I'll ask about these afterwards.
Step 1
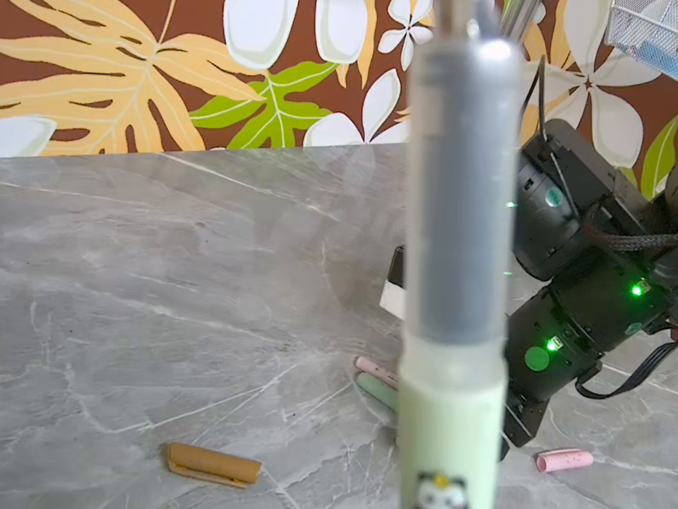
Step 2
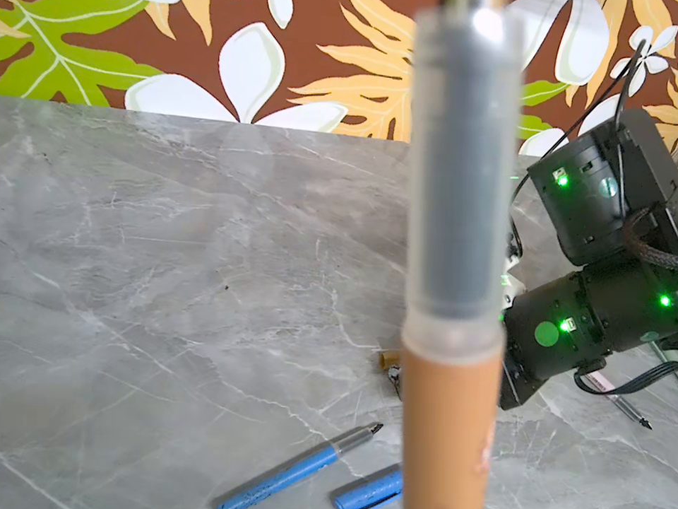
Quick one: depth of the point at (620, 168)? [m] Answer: 0.240
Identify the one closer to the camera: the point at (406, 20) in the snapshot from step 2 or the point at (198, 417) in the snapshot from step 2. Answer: point at (198, 417) in the snapshot from step 2
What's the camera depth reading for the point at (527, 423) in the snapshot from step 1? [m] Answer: 0.271
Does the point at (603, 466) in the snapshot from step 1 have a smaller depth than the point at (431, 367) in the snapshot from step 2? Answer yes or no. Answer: No
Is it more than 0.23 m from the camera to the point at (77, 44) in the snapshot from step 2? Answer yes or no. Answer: Yes
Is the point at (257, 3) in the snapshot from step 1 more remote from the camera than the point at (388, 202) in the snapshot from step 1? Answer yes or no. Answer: No
